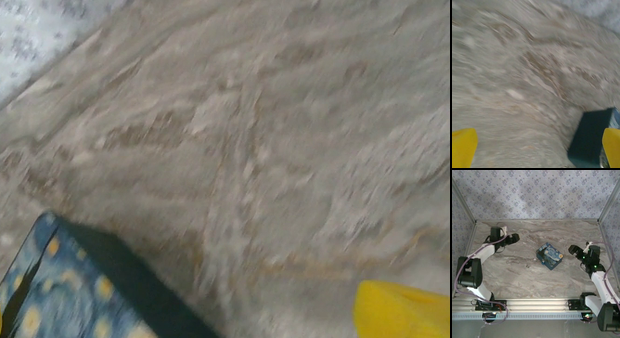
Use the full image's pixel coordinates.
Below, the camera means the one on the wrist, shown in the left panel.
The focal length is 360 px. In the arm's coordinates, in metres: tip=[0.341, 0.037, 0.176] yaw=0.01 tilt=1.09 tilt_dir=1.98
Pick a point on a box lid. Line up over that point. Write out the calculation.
Box lid: pixel (85, 322)
Spot straight below the gripper: (347, 333)
Error right in the image ≈ -0.137 m
Error up in the image ≈ 0.011 m
Image right, in the arm's axes = (cos(yaw), sin(yaw)) = (cos(0.01), sin(0.01)) = (1.000, 0.010)
Image up, in the arm's axes = (-sin(yaw), cos(yaw)) = (-0.010, 1.000)
Move = error right × image right + error up × image up = -0.137 × (1.000, 0.010) + 0.011 × (-0.010, 1.000) = (-0.137, 0.010) m
New position = tip + move = (0.341, 0.037) + (-0.137, 0.010) = (0.204, 0.047) m
Distance to move = √((-0.137)² + 0.010²) = 0.137 m
Already lined up (within 0.02 m)? 0.137 ≥ 0.02, so no
